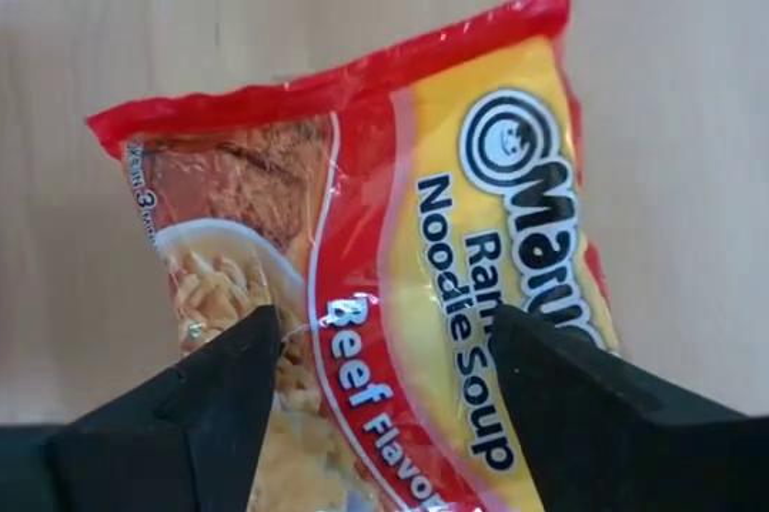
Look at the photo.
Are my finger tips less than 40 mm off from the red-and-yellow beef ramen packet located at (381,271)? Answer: yes
